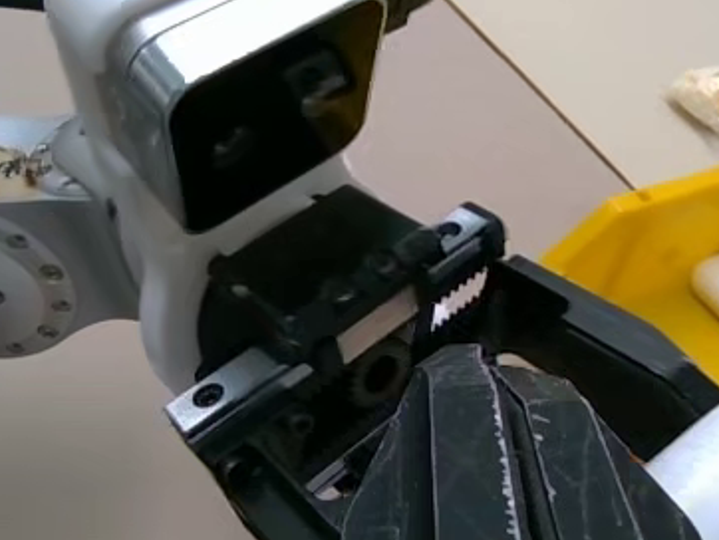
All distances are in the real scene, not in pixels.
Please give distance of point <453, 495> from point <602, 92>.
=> 0.526 m
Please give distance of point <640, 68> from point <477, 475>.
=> 0.567 m
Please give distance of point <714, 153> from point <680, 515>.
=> 0.490 m
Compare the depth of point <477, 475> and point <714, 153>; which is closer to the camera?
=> point <477, 475>
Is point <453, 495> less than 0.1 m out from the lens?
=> yes
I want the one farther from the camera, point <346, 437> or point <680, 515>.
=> point <346, 437>
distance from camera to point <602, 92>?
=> 0.543 m
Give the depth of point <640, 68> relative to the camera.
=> 0.570 m
